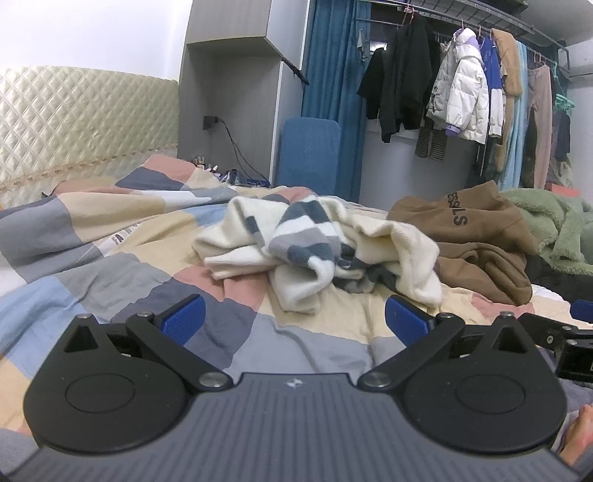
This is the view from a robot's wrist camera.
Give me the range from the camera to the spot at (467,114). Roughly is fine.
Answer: 1258 mm
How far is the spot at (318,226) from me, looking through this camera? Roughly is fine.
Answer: 477 mm
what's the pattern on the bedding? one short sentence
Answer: It has a patchwork of colour blocks in blue, grey, yellow, pink and cream.
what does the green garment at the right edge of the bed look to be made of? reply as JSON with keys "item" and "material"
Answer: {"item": "green garment", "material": "fuzzy fleece-like fabric"}
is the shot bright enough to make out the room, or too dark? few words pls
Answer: Bright enough, room is clearly visible
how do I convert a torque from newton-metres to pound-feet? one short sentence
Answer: Multiply the newton-metres by about 0.7376 to get pound-feet.
